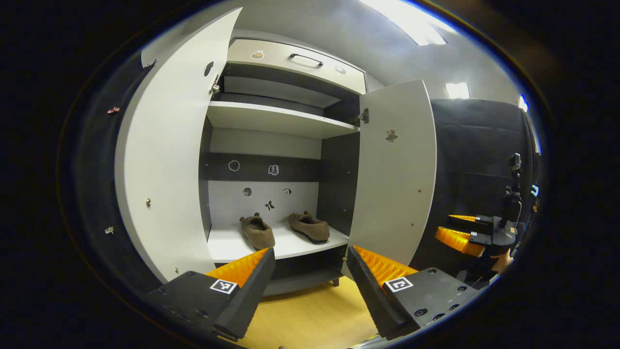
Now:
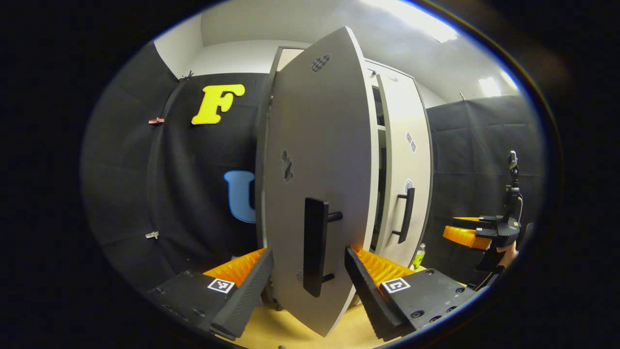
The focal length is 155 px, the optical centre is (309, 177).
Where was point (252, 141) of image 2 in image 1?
hidden
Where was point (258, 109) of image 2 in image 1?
hidden
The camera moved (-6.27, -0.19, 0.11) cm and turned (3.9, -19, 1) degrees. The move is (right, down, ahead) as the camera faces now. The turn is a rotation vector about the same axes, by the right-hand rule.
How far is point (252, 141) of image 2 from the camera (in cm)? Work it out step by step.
Same point in image 1: hidden, so can't triangulate
Depth ≈ 77.8 cm
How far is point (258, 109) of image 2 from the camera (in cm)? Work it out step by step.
Same point in image 1: hidden, so can't triangulate
Depth ≈ 78.7 cm
